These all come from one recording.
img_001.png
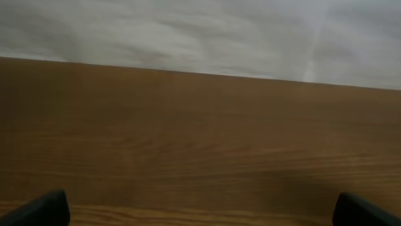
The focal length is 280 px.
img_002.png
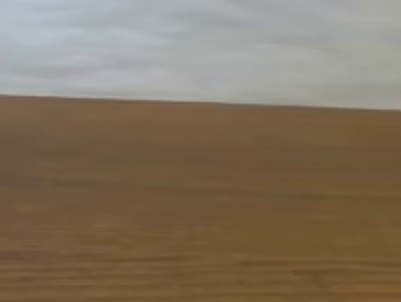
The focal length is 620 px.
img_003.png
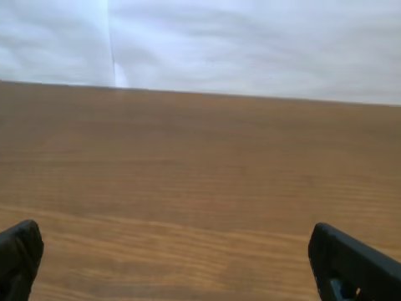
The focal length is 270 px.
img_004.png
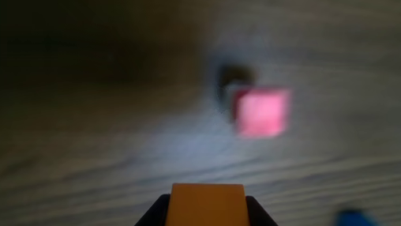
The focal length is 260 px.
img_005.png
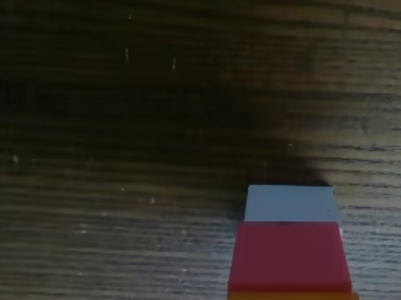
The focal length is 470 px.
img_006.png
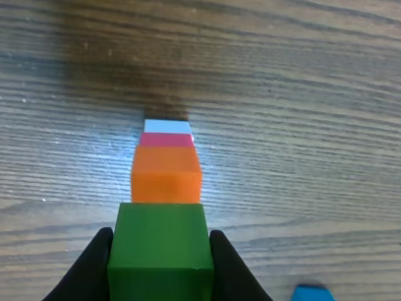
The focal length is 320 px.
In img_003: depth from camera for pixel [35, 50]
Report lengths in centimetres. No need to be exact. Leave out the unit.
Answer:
60
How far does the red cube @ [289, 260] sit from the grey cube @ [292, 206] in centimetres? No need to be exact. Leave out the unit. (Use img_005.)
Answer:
3
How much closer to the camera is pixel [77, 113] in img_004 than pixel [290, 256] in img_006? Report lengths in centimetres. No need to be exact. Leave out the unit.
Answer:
5
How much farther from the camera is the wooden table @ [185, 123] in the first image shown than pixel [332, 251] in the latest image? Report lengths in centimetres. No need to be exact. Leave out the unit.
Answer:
22
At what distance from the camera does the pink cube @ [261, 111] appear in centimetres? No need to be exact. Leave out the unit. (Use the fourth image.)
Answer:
16
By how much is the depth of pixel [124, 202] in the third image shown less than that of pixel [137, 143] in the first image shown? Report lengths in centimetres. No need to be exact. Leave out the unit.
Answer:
7
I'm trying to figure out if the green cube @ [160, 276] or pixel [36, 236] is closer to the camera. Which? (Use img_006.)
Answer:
green cube @ [160, 276]
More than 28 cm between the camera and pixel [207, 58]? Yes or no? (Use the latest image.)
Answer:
No
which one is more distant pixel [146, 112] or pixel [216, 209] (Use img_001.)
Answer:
pixel [146, 112]
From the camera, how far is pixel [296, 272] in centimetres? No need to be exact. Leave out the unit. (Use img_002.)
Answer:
41
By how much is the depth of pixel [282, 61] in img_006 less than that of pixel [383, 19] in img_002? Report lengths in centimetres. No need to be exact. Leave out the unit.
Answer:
46
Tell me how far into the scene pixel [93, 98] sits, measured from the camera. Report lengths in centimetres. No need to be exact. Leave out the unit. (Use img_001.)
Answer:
50
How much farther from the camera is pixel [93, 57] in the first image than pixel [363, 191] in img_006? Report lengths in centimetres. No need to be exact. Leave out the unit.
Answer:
41
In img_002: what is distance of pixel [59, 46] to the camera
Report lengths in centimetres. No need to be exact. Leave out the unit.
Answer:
61
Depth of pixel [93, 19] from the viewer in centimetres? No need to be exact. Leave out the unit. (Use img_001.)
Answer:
59
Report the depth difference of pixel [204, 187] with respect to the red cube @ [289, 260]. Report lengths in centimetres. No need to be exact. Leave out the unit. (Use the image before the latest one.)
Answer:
5
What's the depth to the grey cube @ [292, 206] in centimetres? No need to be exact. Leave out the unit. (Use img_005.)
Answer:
13
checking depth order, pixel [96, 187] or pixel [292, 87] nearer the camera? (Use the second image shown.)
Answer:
pixel [96, 187]
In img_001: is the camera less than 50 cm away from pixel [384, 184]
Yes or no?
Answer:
Yes
